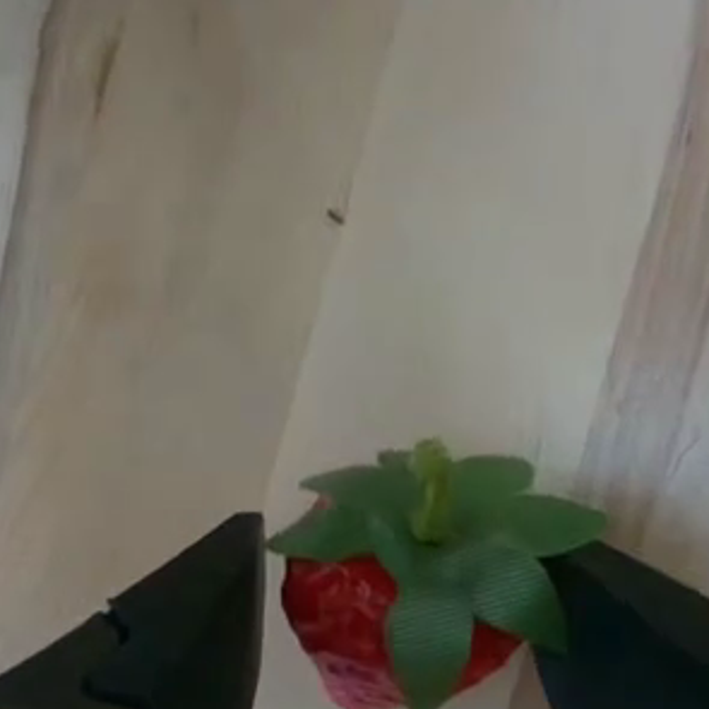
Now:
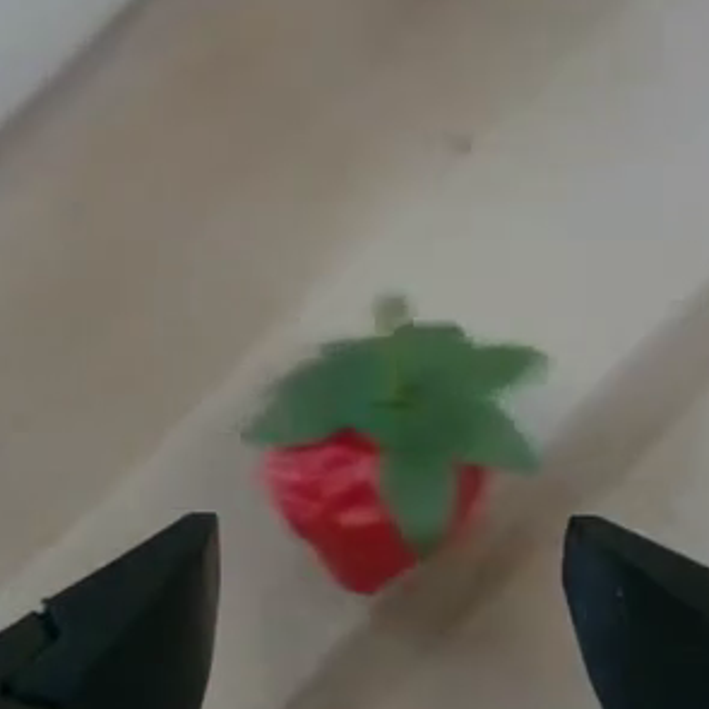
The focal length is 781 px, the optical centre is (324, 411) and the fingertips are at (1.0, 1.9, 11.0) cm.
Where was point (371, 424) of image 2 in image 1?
[394, 553]
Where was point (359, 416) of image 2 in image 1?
[383, 544]
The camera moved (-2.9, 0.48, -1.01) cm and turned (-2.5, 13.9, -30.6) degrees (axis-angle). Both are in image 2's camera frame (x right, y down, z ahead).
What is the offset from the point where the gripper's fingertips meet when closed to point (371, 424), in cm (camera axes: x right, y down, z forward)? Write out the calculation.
In image 1: (394, 553)
Lens distortion: small
Corrected for the turn = (394, 553) rotated by (2.5, -13.9, 30.6) degrees = (138, 488)
Shift in x = 138 - 371 = -233 px
Pixels from centre = 138 - 324 = -186 px
Depth = (focal length × move right - pixels from centre × move ahead) / shift = (781 × (-2.9) - (-186) × (-1.01)) / (-233) = (-2264.9 - 187.86) / (-233) = -2452.76 / (-233) = 10.5 cm
Right of the camera = (x - centre x) × depth / focal length = (371 - 324) × 10.5 / 781 = 0.6 cm
Down from the camera = (y - centre y) × depth / focal length = (424 - 411) × 10.5 / 781 = 0.2 cm
From the fingertips = (right, down, depth) - fingertips = (0.6, 0.2, 10.5) - (1.0, 1.9, 11.0) = (-0.4, -1.7, -0.5) cm
Between the fingers? maybe
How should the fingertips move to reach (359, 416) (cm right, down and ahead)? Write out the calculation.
In image 1: (383, 544)
Lens distortion: small
Corrected for the turn = (383, 544) rotated by (2.5, -13.9, 30.6) degrees = (133, 475)
Shift in x = 133 - 359 = -226 px
Pixels from centre = 133 - 324 = -191 px
Depth = (focal length × move right - pixels from centre × move ahead) / shift = (781 × (-2.9) - (-191) × (-1.01)) / (-226) = (-2264.9 - 192.91) / (-226) = -2457.81 / (-226) = 10.9 cm
Right of the camera = (x - centre x) × depth / focal length = (359 - 324) × 10.9 / 781 = 0.5 cm
Down from the camera = (y - centre y) × depth / focal length = (416 - 411) × 10.9 / 781 = 0.1 cm
From the fingertips = (right, down, depth) - fingertips = (0.5, 0.1, 10.9) - (1.0, 1.9, 11.0) = (-0.5, -1.8, -0.1) cm
Between the fingers? maybe
